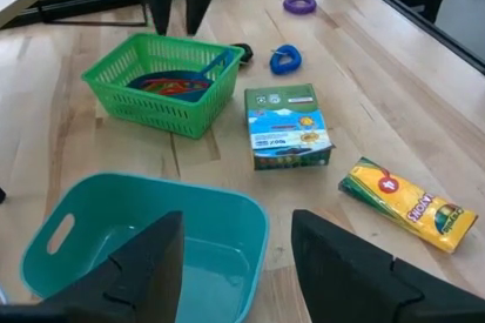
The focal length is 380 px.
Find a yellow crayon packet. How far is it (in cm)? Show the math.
Position in the image: (425, 213)
Edges: (397, 223), (415, 186)
Apparent size = √((415 − 397)² + (223 − 186)²) = 41 px
Real size ≈ 3.3 cm
Distance from the camera = focal length × real size / apparent size = 380 × 3.3 / 41 = 30.6 cm
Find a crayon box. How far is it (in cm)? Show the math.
Position in the image: (289, 138)
Edges: (249, 130), (325, 123)
Apparent size = √((325 − 249)² + (130 − 123)²) = 76 px
Real size ≈ 7.2 cm
Distance from the camera = focal length × real size / apparent size = 380 × 7.2 / 76 = 36.0 cm
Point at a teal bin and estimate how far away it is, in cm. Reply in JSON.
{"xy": [114, 202], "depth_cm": 30.8}
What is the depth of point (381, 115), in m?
0.400
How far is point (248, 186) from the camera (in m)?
0.351
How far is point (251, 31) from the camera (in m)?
0.568
